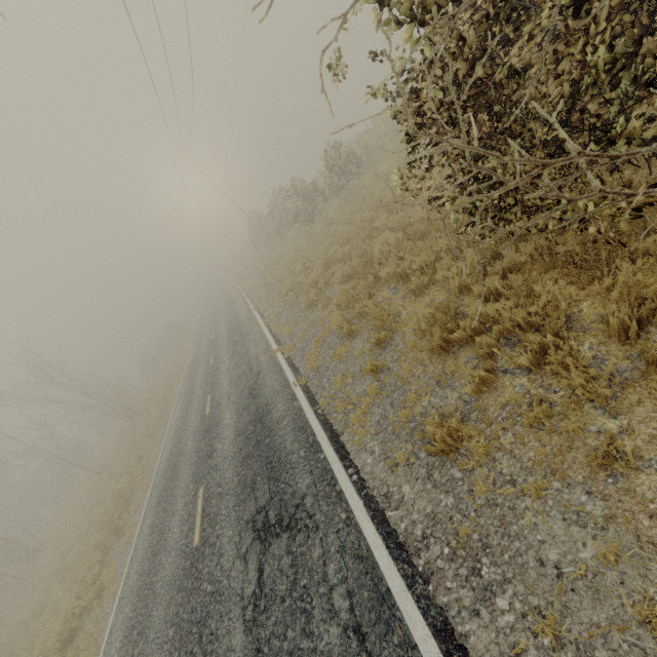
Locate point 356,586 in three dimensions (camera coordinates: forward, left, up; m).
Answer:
(3.78, -0.32, -2.97)

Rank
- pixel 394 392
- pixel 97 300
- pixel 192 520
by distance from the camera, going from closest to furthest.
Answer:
pixel 394 392
pixel 192 520
pixel 97 300

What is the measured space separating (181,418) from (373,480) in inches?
523

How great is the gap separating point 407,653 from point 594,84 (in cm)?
510

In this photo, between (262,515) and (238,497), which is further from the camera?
(238,497)

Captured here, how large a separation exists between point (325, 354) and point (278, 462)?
2.96 m

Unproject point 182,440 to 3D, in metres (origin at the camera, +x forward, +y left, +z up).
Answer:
(12.82, 5.71, -4.39)

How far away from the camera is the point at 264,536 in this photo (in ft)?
18.0

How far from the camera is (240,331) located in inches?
694

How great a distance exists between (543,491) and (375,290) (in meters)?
6.27

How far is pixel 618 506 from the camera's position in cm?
270

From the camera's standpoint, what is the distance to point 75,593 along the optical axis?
36.7ft

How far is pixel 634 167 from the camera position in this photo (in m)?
4.59

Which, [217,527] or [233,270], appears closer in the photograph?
[217,527]

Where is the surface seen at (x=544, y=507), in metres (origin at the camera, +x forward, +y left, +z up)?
(3.07, -2.02, -1.68)

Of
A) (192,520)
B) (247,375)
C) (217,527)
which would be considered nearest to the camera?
(217,527)

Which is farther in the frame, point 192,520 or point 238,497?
point 192,520

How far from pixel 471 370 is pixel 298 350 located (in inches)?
258

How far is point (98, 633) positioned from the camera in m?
8.52

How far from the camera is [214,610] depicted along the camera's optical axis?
5230 mm

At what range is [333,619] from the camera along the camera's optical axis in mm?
3715
